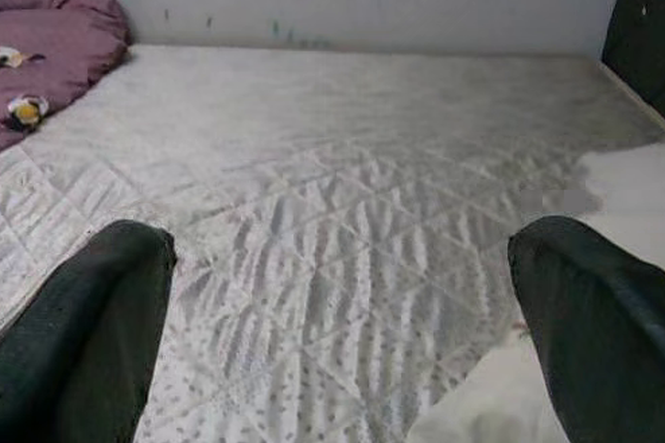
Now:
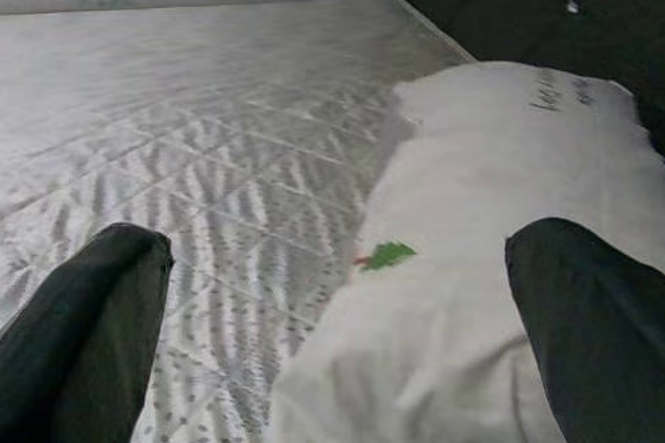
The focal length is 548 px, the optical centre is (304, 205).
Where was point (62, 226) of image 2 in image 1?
[243, 238]
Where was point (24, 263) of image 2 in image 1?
[208, 263]
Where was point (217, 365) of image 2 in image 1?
[359, 394]
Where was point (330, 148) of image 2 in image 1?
[501, 208]
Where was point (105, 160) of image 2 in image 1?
[287, 185]
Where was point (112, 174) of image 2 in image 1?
[291, 198]
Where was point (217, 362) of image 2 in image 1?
[359, 392]
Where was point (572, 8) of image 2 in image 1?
out of view
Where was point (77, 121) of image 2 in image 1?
[268, 147]
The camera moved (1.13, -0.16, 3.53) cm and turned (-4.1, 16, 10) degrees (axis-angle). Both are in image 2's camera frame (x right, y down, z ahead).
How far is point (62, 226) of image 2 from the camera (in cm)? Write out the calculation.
In image 1: (243, 238)
Lens distortion: small
Without the rotation = (243, 238) rotated by (4.1, -16, -10) degrees = (84, 224)
Parallax in x = 84 − 62 = 22 px
Pixels from centre = 84 − 304 = -220 px
Depth = (focal length × move right − pixels from centre × move ahead) ÷ parallax = (548 × 1.13 − (-220) × 3.53) ÷ 22 = (619.24 − (-776.6)) ÷ 22 = 1395.84 ÷ 22 = 63.4 cm
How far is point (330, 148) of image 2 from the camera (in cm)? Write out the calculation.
In image 1: (501, 208)
Lens distortion: small
Without the rotation = (501, 208) rotated by (4.1, -16, -10) degrees = (336, 150)
Parallax in x = 336 − 330 = 6 px, too small to triangulate
Depth by eye ≈ 79.4 cm
